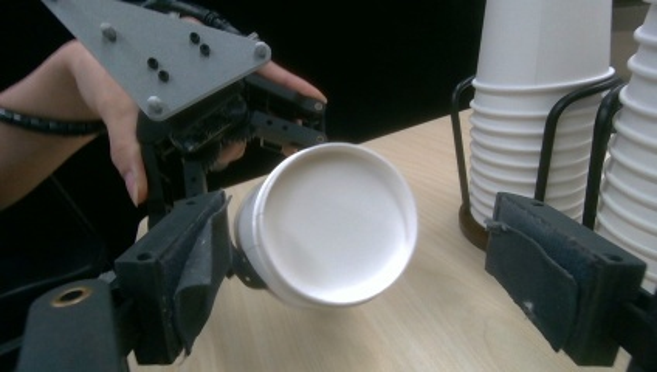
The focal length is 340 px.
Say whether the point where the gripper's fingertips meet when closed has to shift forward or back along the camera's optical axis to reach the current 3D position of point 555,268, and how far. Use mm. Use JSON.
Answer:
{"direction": "back", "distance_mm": 40}

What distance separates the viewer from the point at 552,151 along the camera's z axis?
218 mm

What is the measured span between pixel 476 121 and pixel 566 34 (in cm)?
7.6

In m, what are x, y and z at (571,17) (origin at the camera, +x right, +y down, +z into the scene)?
(0.142, -0.098, 0.195)

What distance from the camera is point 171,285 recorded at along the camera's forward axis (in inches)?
2.64

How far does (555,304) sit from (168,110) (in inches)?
6.90

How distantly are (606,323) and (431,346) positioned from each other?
0.16 meters

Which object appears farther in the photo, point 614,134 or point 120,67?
point 614,134

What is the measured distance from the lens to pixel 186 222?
8.0 cm

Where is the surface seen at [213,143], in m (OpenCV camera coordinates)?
(-0.070, -0.026, 0.206)

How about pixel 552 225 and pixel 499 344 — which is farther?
pixel 499 344

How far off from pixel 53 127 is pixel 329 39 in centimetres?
89.6

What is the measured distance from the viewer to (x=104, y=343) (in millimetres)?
49

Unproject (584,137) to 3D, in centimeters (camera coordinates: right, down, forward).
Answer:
(16.8, -3.2, 21.8)

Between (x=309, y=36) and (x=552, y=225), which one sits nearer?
(x=552, y=225)

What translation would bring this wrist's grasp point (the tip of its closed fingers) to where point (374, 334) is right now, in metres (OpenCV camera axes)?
(0.023, 0.094, 0.116)

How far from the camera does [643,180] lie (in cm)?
17.1

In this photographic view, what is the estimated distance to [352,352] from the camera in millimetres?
219

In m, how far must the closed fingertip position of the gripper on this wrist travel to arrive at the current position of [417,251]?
0.20

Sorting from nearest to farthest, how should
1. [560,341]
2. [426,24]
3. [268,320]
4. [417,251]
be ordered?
[560,341] → [268,320] → [417,251] → [426,24]

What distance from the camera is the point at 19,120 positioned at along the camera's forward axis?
0.809 ft

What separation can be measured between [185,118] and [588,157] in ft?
0.86

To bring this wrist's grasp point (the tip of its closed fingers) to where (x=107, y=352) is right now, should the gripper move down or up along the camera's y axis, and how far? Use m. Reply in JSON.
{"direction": "down", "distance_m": 0.017}

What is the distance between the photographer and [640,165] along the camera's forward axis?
170 mm

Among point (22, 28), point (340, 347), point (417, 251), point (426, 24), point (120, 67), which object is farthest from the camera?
point (426, 24)

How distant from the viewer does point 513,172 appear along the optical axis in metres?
0.24

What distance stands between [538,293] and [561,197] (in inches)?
7.78
